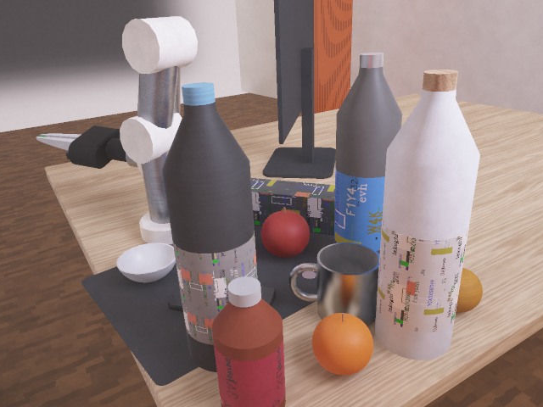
Can you tell how far the bottle at (425,223) is from the camera?
[A] 22.8 cm
[B] 11.8 cm
[C] 43.9 cm
[D] 84.6 cm
Answer: C
What's the distance from my viewpoint to the bowl at (147,262)?
[A] 116.5 cm
[B] 43.4 cm
[C] 190.9 cm
[D] 71.1 cm
Answer: D
Report the depth value at the mug at (343,286).
[A] 33.3 cm
[B] 53.2 cm
[C] 20.9 cm
Answer: B
